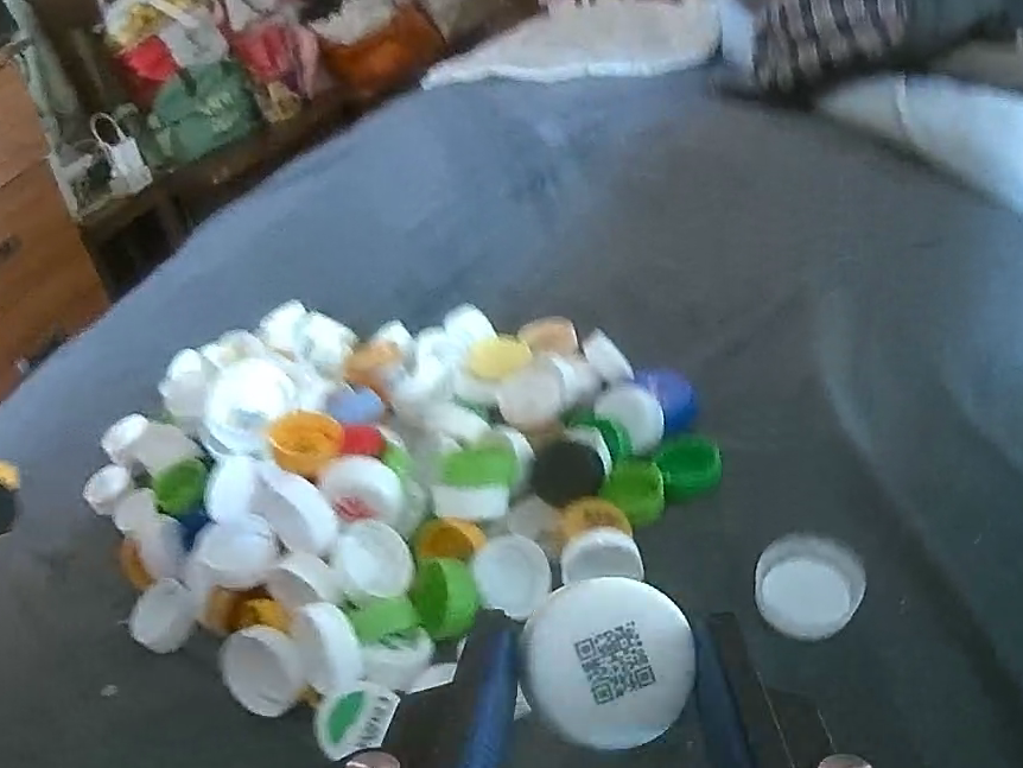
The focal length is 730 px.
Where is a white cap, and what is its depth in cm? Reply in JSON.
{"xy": [605, 653], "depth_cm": 11.5}
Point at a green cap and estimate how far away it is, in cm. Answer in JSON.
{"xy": [446, 589], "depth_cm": 24.7}
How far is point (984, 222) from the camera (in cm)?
48.0
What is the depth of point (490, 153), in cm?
66.0
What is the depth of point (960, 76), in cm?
61.2
